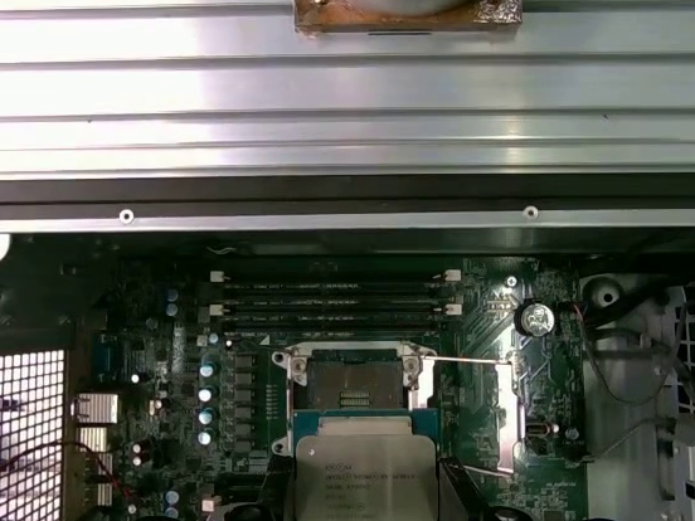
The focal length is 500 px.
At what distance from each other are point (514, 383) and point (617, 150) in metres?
0.17

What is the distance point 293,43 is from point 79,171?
0.570 ft

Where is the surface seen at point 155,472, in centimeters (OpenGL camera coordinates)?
(-11.9, -13.2, -30.0)

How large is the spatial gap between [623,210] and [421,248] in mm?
148

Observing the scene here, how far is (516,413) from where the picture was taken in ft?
1.00

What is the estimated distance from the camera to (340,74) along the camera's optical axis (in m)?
0.35

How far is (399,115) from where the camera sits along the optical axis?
0.35 metres

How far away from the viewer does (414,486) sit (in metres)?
0.15

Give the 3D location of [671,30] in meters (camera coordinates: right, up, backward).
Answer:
(0.226, 0.160, -0.354)

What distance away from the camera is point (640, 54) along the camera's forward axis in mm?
352

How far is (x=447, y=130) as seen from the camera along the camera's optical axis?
0.35 metres

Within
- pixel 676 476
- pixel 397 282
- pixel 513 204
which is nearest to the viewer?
pixel 513 204

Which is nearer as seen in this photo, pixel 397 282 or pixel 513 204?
pixel 513 204

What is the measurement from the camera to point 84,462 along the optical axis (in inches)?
11.15

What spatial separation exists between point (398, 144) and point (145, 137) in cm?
17.5

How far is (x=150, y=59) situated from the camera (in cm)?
35.2

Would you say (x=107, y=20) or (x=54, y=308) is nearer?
(x=54, y=308)

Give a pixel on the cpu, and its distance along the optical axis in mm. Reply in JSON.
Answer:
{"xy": [365, 493], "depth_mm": 146}
